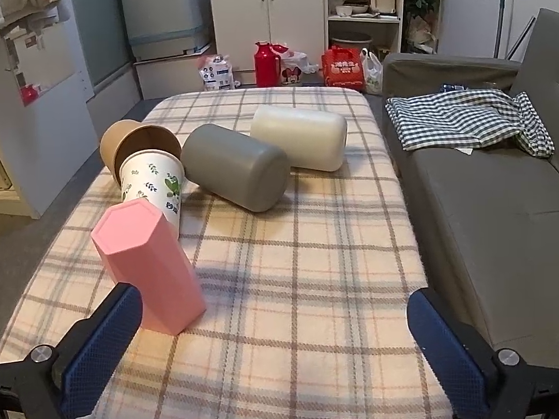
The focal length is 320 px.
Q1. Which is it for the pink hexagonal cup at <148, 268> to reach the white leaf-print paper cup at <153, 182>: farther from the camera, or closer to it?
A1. farther

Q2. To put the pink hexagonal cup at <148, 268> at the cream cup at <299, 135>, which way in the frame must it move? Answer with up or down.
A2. up

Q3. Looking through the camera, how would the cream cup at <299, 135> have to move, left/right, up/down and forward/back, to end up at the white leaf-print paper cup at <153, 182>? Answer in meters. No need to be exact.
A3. 0.14 left / 0.05 down / 0.06 back

